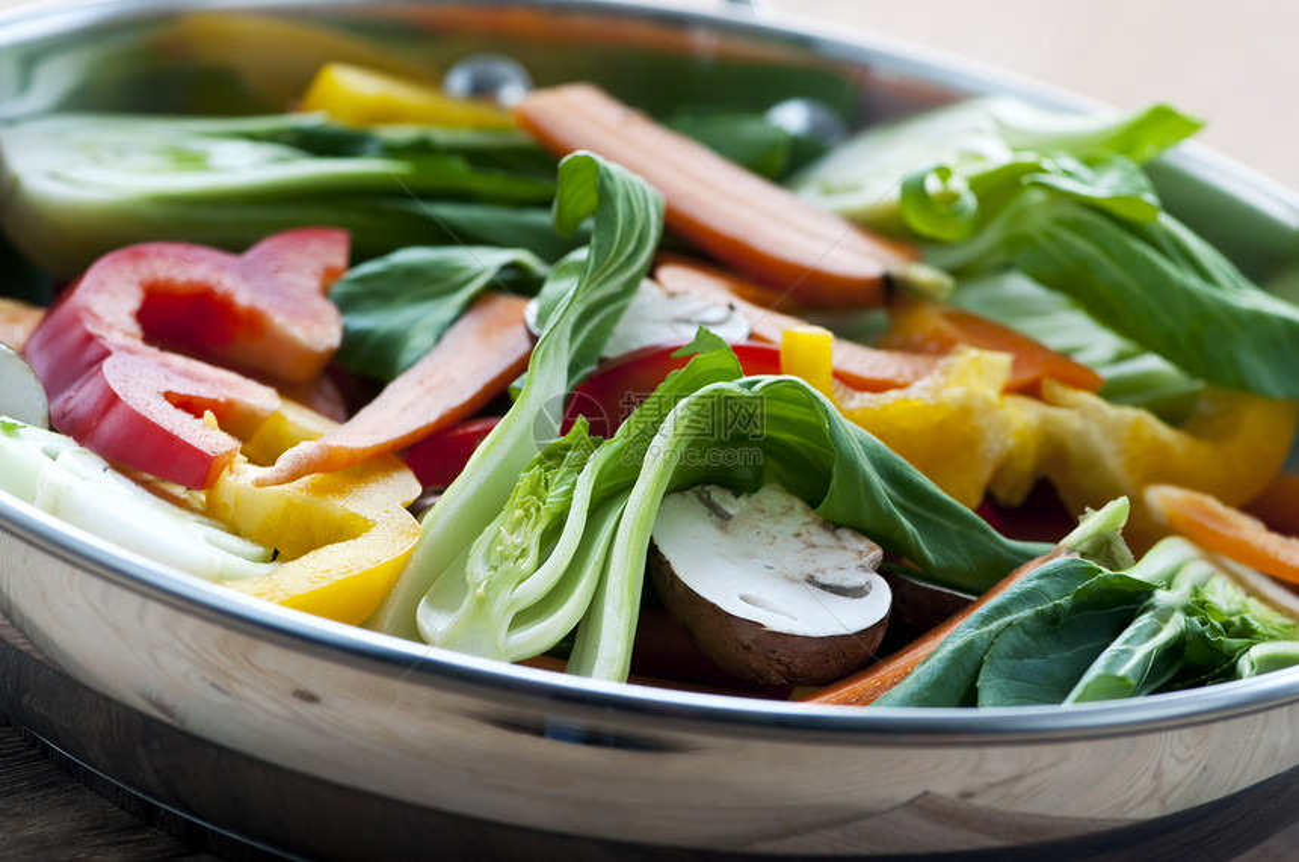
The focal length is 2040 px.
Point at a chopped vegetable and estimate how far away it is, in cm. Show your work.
Location: (544, 379)
Edges: (408, 637), (635, 180)
Apparent size = √((635 − 408)² + (637 − 180)²) = 510 px
Physical size ≈ 10.3 cm
Depth = focal length × physical size ÷ apparent size = 2040 × 10.3 ÷ 510 = 41.2 cm
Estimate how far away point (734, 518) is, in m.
0.38
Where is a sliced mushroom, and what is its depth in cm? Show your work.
Location: (769, 584)
Edges: (654, 524), (878, 645)
Apparent size = √((878 − 654)² + (645 − 524)²) = 255 px
Physical size ≈ 4.6 cm
Depth = focal length × physical size ÷ apparent size = 2040 × 4.6 ÷ 255 = 36.8 cm
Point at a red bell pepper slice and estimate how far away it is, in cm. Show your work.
Location: (194, 322)
Edges: (52, 409), (345, 267)
Apparent size = √((345 − 52)² + (409 − 267)²) = 326 px
Physical size ≈ 6.9 cm
Depth = focal length × physical size ÷ apparent size = 2040 × 6.9 ÷ 326 = 43.2 cm
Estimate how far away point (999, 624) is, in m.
0.36
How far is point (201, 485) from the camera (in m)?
0.39
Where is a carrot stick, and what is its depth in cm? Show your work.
Location: (722, 201)
Edges: (529, 95), (882, 292)
Apparent size = √((882 − 529)² + (292 − 95)²) = 404 px
Physical size ≈ 10.1 cm
Depth = focal length × physical size ÷ apparent size = 2040 × 10.1 ÷ 404 = 51.0 cm
